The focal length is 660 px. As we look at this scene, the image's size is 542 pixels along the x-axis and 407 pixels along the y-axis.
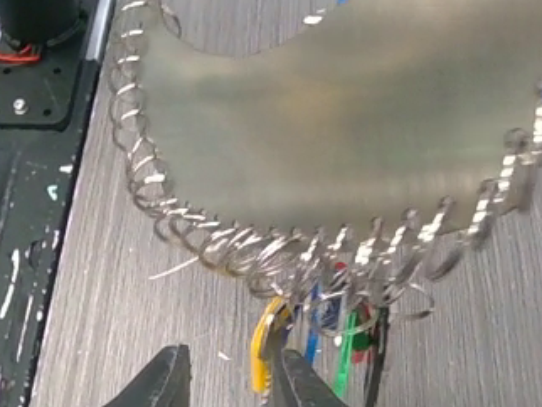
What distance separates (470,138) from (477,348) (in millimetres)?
302

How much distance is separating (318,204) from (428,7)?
52 mm

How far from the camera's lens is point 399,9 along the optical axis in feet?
0.433

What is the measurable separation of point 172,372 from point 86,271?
12.80 inches

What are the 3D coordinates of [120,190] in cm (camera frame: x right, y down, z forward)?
(-10.5, -0.8, 46.2)

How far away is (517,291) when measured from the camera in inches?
16.24

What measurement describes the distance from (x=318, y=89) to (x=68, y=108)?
37.6 centimetres

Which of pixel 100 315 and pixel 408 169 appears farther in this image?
pixel 100 315

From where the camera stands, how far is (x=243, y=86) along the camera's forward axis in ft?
0.593

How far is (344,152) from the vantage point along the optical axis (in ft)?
0.493

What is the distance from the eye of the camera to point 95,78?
1.706 ft

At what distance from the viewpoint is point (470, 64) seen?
0.392 feet

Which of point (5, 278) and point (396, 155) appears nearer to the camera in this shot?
point (396, 155)

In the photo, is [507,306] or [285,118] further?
[507,306]

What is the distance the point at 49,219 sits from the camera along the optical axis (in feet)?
1.480

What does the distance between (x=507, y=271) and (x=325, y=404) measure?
1.136ft

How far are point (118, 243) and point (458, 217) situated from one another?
13.59 inches

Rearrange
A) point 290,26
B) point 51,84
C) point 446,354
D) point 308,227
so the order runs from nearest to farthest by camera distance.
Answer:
point 308,227 → point 446,354 → point 51,84 → point 290,26

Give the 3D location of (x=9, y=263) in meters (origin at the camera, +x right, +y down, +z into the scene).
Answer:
(-0.176, 0.040, 0.433)

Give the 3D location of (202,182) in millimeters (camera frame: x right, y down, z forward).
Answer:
(-21, -6, 205)

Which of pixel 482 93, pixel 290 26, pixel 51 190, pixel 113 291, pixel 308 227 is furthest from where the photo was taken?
pixel 290 26

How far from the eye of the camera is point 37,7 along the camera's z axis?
0.491 m

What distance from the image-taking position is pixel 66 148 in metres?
0.483
